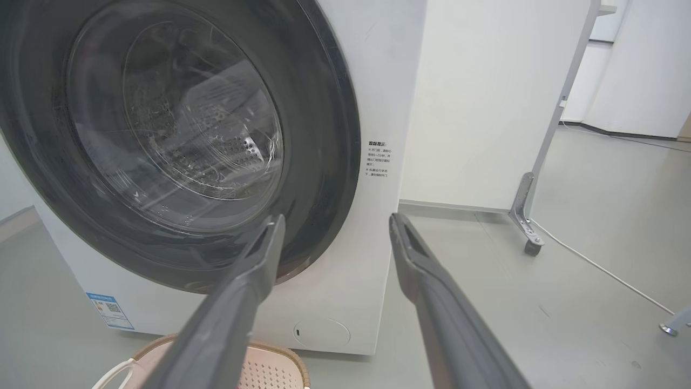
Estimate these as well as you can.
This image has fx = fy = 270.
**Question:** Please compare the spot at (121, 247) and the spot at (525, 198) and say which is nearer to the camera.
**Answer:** The spot at (121, 247).

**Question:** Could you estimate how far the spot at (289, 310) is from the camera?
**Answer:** 48.4 centimeters.

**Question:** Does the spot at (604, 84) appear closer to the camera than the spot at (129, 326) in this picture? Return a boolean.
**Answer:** False

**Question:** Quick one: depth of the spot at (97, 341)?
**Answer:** 58.8 centimeters.

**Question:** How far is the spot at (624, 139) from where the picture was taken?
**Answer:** 257.6 centimeters.

